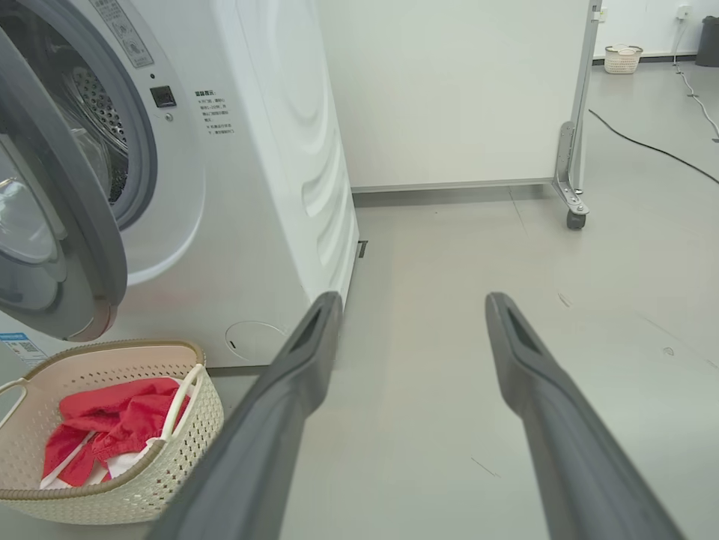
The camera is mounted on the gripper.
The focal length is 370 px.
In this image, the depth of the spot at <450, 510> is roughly 43.4 cm.
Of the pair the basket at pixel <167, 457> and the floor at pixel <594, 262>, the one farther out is the floor.
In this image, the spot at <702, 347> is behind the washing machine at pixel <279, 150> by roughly 7.6 cm.
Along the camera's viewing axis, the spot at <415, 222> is 106.3 cm out.
